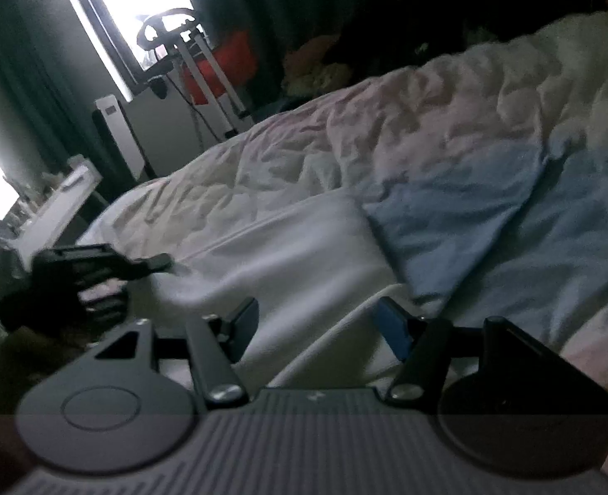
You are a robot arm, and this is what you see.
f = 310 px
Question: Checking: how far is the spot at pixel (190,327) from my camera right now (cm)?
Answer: 9.3

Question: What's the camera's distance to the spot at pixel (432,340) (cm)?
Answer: 8.0

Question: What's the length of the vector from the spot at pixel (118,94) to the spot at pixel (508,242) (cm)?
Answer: 204.3

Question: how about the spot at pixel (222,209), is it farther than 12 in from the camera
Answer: yes

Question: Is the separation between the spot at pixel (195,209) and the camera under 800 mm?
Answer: yes

